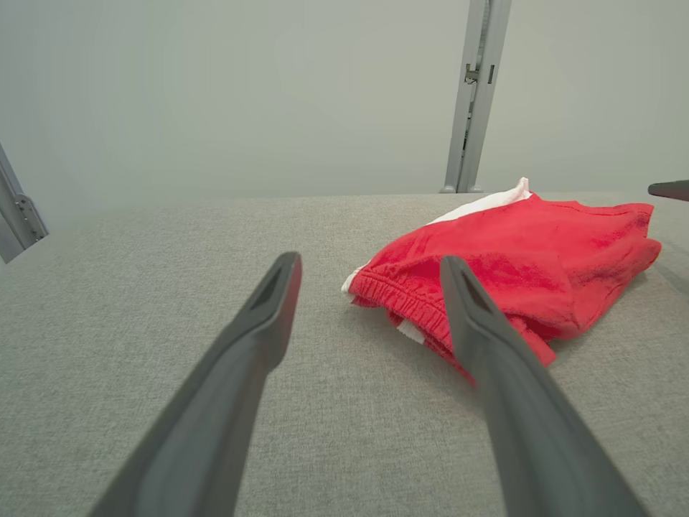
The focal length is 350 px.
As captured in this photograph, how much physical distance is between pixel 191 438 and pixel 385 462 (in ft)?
0.511

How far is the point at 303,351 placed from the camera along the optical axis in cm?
23.9

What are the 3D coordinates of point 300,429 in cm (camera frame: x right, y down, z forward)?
(-2.4, 9.5, 19.9)

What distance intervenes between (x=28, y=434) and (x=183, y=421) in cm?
22.1

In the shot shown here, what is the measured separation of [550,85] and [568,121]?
3.65 inches

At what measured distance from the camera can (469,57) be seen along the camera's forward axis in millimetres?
664

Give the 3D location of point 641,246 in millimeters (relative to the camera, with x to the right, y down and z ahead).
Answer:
(238, -9, 265)

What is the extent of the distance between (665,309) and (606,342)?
7.8 centimetres

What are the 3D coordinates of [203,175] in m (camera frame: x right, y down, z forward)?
(-0.314, -0.186, 0.789)

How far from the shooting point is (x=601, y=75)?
673 mm

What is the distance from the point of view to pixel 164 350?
0.802ft

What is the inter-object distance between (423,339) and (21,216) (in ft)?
3.319

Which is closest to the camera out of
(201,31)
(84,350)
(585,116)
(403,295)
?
(403,295)

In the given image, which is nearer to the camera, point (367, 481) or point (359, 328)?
point (367, 481)

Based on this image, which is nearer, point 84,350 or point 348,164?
point 84,350

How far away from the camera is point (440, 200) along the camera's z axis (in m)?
0.449

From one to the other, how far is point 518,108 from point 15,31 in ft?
3.244

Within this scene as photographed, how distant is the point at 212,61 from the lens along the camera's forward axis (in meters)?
0.661

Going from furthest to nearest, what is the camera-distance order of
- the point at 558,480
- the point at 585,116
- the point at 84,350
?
the point at 585,116, the point at 84,350, the point at 558,480

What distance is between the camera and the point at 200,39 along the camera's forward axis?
641 millimetres

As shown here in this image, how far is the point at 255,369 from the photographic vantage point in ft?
0.245

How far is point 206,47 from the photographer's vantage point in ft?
2.129

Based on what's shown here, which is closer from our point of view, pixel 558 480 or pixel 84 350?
pixel 558 480
